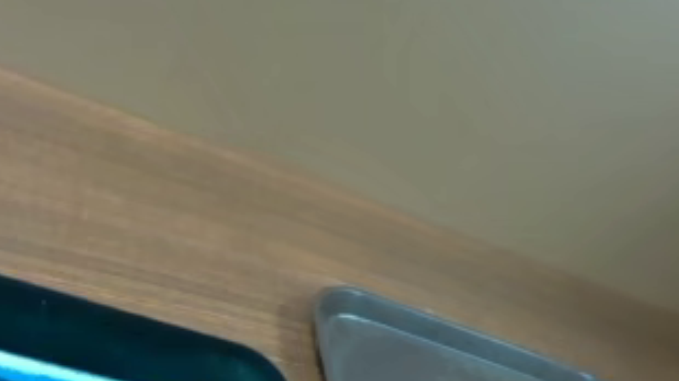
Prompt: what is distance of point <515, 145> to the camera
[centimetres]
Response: 71.9 cm.

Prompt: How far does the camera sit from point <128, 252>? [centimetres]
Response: 42.7 cm.

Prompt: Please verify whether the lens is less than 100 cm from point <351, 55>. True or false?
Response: True.

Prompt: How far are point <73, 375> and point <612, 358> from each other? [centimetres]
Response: 52.7 cm.

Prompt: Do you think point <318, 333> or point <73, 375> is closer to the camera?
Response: Point <73, 375>.

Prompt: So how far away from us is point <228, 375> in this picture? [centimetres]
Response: 33.7 cm.

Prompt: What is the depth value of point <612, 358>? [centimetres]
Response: 67.3 cm.

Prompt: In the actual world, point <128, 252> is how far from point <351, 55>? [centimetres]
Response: 28.8 cm.

